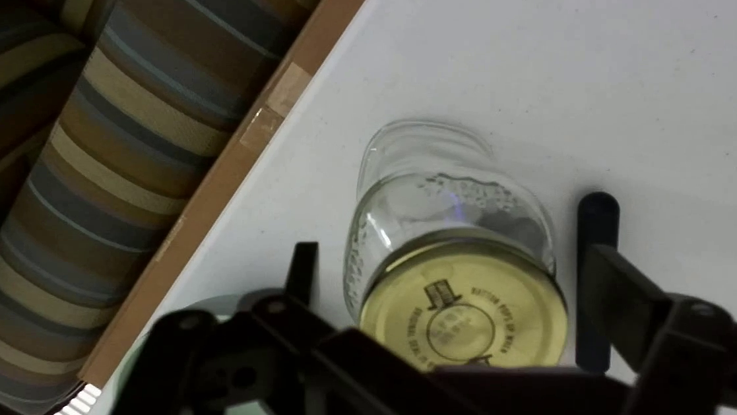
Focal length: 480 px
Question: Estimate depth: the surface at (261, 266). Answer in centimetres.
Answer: 34.6 centimetres

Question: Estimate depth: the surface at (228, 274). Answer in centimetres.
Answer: 34.9 centimetres

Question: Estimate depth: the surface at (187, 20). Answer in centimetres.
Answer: 34.6 centimetres

